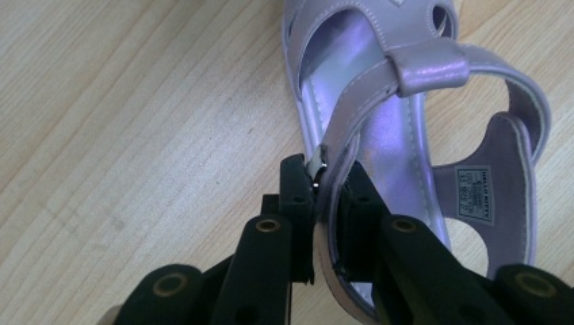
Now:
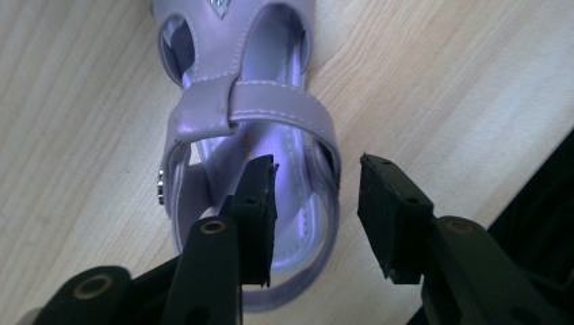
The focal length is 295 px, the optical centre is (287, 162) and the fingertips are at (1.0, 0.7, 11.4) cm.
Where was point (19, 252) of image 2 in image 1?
[87, 253]
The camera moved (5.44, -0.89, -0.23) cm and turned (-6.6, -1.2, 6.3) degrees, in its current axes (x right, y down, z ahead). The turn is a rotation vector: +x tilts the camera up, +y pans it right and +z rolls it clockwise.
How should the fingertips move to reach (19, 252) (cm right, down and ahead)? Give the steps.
Match in image 1: (87, 253)
Lens distortion: small
With the camera's turn undone = (87, 253) rotated by (6.6, 1.2, -6.3) degrees = (111, 236)
Shift in x = 111 − 19 = 92 px
Pixels from centre = 111 − 287 = -176 px
Depth = (focal length × move right − pixels from centre × move ahead) / shift = (295 × 5.44 − (-176) × (-0.23)) / 92 = (1604.8 − 40.48) / 92 = 1564.32 / 92 = 17.0 cm
Right of the camera ≈ -15.6 cm
Down from the camera ≈ 5.2 cm
Offset = (right, down, depth) − fingertips = (-15.6, 5.2, 17.0) − (1.0, 0.7, 11.4) = (-16.6, 4.5, 5.6) cm
If I closed now, would that point be between the fingertips? no
